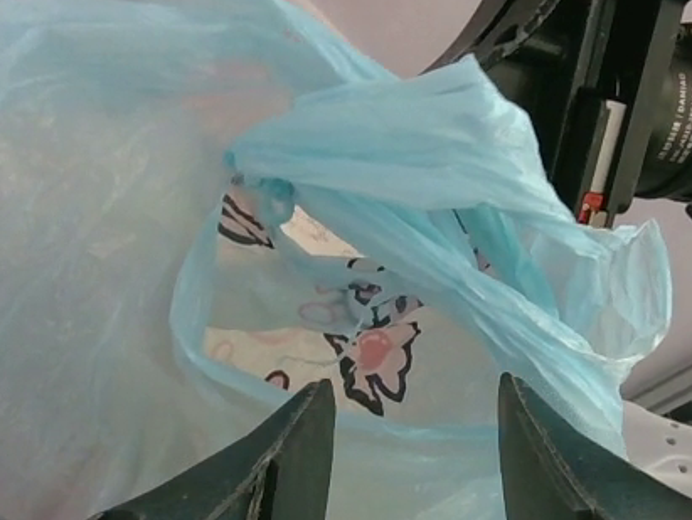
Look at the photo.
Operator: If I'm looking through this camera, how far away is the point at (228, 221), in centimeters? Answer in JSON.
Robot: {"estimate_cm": 25.2}
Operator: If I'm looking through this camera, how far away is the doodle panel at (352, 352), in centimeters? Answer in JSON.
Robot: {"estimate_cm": 25.1}
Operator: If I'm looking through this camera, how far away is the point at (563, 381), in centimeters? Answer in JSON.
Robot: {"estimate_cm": 14.5}
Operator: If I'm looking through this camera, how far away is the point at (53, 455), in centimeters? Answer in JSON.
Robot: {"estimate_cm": 18.2}
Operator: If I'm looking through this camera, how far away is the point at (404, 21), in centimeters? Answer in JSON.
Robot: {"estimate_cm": 57.5}
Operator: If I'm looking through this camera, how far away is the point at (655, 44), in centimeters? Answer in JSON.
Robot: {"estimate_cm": 19.9}
